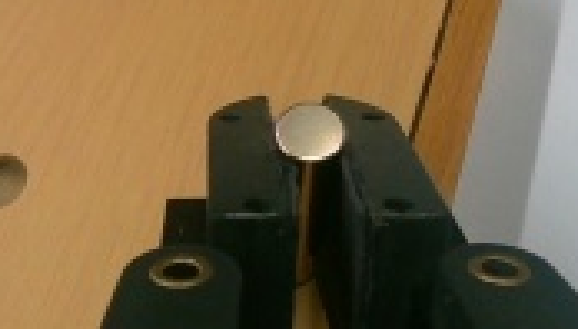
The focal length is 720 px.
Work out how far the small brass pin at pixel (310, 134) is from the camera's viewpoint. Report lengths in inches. 3.8 in
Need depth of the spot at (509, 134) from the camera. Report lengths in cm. 14.6 cm
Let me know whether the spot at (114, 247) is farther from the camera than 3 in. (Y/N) Y
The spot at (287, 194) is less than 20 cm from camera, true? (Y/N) Y
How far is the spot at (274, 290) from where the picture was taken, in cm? 8.3 cm
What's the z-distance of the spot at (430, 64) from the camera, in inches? 5.2 in
